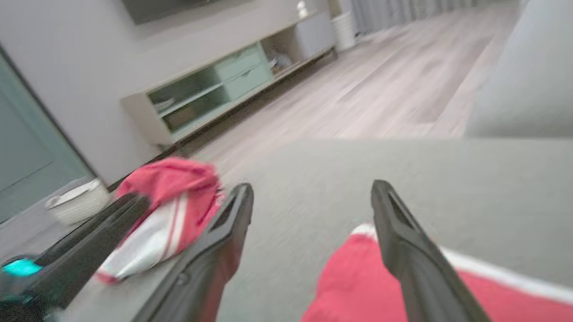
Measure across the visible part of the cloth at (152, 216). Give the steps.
Real size ≈ 12.7 cm
Endpoints: (130, 174), (173, 255)
Size in pixels = √((173 - 130)² + (255 - 174)²) = 92 px
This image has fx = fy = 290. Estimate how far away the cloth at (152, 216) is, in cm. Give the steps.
Depth = focal length × real size / size in pixels = 290 × 12.7 / 92 = 40.0 cm
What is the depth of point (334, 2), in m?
3.193
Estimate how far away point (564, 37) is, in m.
0.571
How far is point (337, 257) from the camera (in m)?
0.202
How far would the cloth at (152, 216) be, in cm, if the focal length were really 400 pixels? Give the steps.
Depth = focal length × real size / size in pixels = 400 × 12.7 / 92 = 55.2 cm
